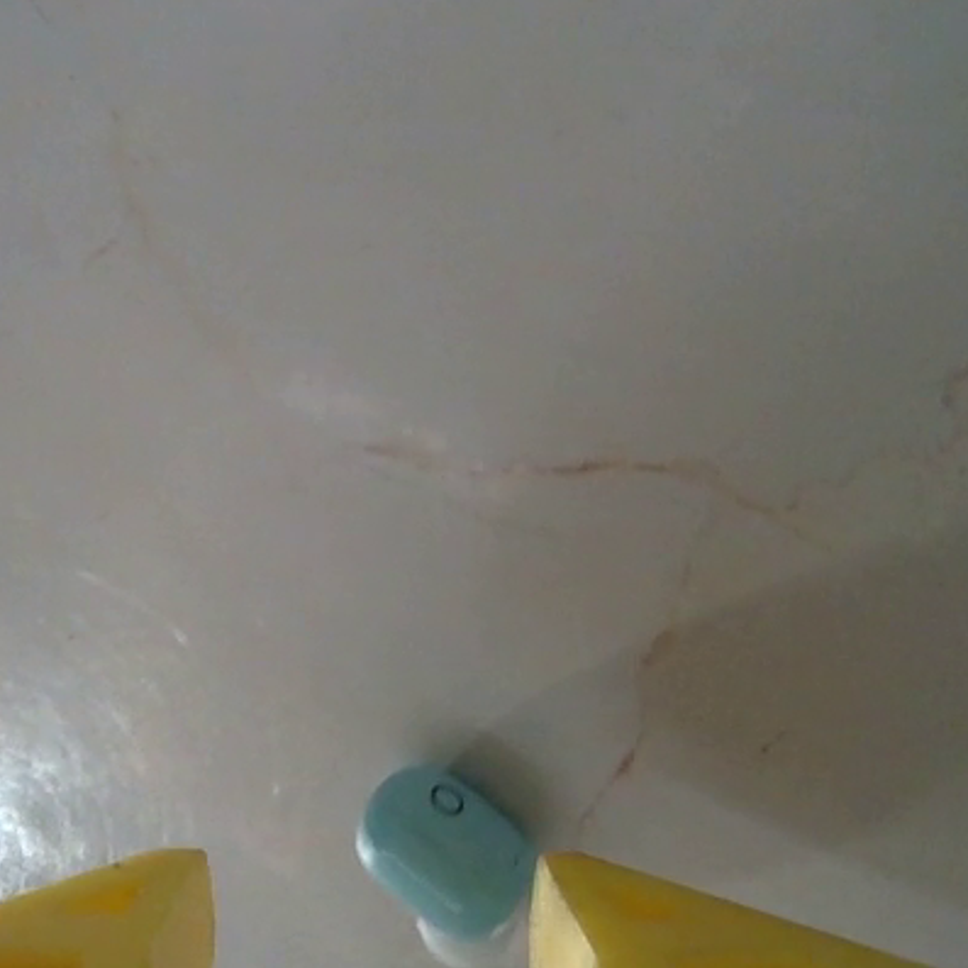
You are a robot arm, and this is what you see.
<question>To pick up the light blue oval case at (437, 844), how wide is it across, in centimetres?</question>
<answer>About 2.1 centimetres across.</answer>
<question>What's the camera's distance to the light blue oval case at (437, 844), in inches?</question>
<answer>It's about 4.4 inches away.</answer>
